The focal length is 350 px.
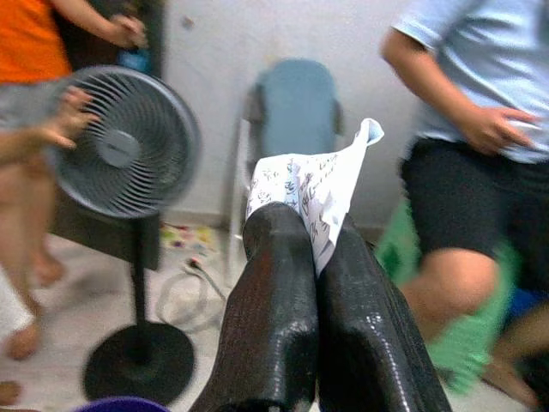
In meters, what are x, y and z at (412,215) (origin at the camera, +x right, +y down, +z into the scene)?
(0.321, 0.029, 0.810)

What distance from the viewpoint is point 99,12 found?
3.331ft

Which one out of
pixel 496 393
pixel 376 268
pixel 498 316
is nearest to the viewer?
pixel 376 268

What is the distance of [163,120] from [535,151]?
832 millimetres

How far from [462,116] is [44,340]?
122.7cm

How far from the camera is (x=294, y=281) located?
60 mm

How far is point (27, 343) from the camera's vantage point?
924 mm

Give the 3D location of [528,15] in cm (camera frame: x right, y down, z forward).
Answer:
(54.2, -40.0, 74.6)

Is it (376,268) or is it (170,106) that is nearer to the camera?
(376,268)

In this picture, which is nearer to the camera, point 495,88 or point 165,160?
point 165,160

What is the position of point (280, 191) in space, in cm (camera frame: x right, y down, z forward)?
(0.2, -0.3, 10.6)

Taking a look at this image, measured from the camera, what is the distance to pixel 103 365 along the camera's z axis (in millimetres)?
925

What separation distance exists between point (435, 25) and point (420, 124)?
0.237 m

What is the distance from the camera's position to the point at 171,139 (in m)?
0.601

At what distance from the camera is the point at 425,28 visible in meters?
0.776

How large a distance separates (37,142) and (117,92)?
0.143 meters

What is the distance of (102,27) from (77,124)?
1.837ft

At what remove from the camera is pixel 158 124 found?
1.942 ft

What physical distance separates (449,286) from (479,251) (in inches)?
3.44

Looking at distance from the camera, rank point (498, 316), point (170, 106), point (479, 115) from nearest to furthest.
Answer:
point (170, 106)
point (479, 115)
point (498, 316)

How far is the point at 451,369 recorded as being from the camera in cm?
97.9

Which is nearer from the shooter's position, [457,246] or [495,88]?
[457,246]

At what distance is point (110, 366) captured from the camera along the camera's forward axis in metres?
0.926
